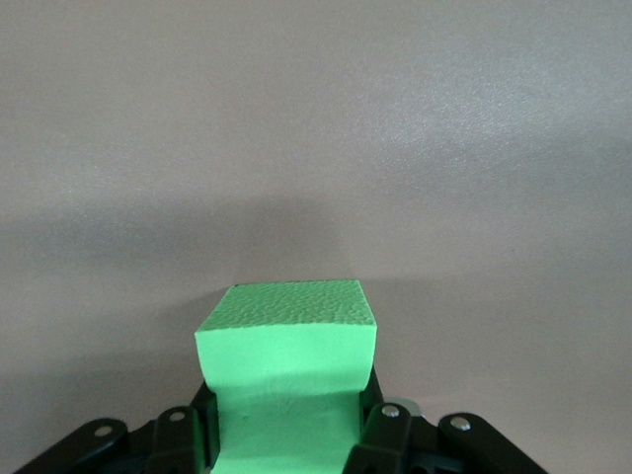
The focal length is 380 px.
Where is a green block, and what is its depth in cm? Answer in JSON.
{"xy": [286, 350], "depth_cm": 12.4}
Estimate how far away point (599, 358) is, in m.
0.189
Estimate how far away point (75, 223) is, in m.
0.178
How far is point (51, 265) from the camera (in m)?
0.181
